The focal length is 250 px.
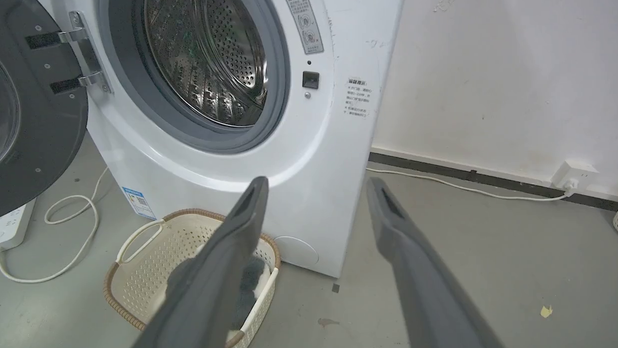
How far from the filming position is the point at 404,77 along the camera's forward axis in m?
0.77

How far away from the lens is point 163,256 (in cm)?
56.4

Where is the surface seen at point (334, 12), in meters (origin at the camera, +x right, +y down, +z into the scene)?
(0.027, -0.175, 0.258)

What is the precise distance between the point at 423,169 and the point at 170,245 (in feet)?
2.81

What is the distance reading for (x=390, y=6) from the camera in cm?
24.0

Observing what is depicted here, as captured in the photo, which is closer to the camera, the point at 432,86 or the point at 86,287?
the point at 86,287

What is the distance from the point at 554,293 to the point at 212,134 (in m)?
0.91

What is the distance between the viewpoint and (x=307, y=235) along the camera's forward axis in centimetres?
50.9

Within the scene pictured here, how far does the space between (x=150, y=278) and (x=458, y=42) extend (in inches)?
39.08

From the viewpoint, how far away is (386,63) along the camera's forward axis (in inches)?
10.75

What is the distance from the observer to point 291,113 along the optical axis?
371mm

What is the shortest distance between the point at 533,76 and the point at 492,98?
110 mm

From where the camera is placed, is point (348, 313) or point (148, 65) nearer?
point (148, 65)

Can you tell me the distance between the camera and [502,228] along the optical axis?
737 millimetres

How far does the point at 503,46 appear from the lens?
64.4 cm

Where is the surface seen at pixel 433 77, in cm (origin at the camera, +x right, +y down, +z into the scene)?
(38.6, -29.9, 74.5)

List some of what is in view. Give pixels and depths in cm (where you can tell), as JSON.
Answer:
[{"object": "socket", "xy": [572, 174], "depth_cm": 75.1}, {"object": "plush laundry", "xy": [250, 282], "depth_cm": 48.1}, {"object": "power strip", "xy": [7, 224]}, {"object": "basket", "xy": [157, 257], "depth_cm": 54.7}]

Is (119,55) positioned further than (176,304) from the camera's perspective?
Yes
